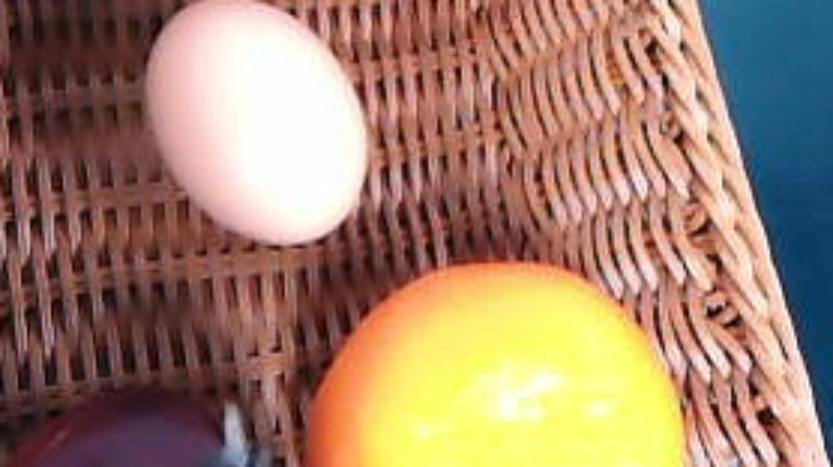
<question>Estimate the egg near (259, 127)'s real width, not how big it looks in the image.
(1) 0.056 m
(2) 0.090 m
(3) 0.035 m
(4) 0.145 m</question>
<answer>(1)</answer>
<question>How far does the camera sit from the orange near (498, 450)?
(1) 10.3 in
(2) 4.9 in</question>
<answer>(1)</answer>
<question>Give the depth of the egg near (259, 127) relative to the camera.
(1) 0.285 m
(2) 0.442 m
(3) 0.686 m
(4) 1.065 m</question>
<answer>(1)</answer>
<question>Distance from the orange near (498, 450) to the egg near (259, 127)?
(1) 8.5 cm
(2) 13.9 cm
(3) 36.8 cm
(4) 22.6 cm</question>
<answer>(1)</answer>
